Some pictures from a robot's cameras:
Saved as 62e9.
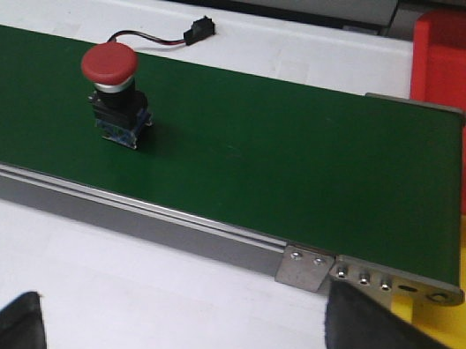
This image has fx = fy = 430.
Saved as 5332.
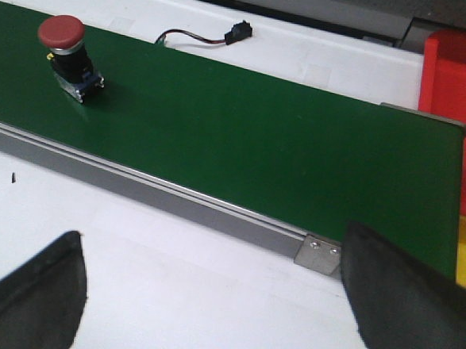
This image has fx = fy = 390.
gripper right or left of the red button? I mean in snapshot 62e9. right
